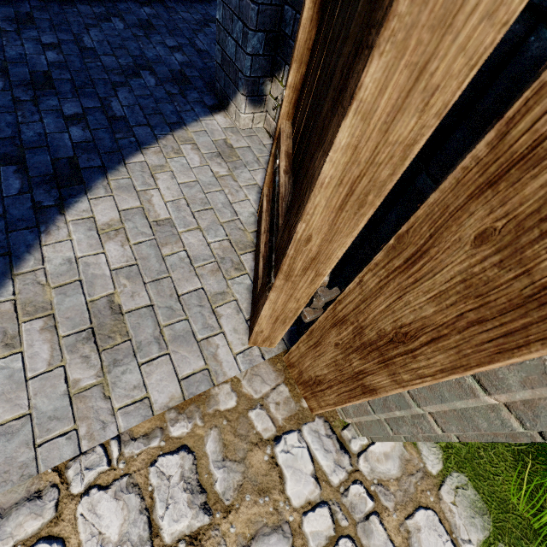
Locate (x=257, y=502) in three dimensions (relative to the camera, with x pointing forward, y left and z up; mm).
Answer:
(1519, 88, -1269)

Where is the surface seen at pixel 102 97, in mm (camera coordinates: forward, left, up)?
(3020, 1882, 1939)

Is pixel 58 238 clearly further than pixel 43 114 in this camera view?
No

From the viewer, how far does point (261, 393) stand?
181 centimetres

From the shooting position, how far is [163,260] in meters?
2.14

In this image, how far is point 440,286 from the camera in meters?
0.72

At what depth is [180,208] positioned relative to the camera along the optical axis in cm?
245

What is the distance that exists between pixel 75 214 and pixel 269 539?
2564mm

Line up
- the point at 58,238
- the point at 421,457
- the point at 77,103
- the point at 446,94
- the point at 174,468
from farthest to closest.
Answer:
the point at 77,103 → the point at 58,238 → the point at 421,457 → the point at 174,468 → the point at 446,94

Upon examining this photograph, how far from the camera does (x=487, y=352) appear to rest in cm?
67

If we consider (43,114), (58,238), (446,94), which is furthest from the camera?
(43,114)

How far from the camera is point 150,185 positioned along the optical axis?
8.25ft

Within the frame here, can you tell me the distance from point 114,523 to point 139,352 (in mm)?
841

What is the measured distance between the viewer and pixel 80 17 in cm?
383

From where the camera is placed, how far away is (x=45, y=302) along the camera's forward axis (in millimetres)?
1804

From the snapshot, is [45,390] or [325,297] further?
[45,390]

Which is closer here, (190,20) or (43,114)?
(43,114)

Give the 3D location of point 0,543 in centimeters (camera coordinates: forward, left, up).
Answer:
(125, 125, -124)

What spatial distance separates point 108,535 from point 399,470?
1.66 m

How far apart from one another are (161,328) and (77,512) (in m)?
0.98

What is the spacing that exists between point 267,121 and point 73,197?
2174 millimetres

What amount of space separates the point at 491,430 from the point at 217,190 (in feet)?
8.33

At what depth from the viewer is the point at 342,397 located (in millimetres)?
1380
